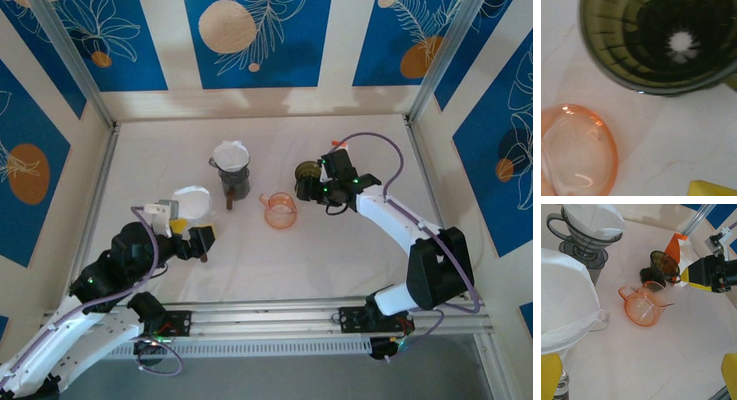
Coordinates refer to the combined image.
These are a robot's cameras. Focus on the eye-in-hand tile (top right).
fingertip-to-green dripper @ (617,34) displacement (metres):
right 0.00, up 0.05, forward 0.09
